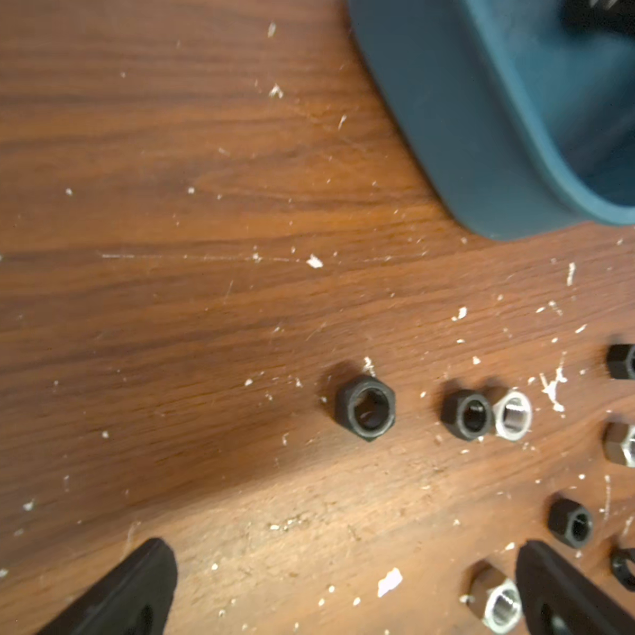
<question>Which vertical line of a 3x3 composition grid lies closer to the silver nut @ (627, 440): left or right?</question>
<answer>Right</answer>
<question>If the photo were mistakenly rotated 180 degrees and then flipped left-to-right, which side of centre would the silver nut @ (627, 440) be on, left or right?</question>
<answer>Right</answer>
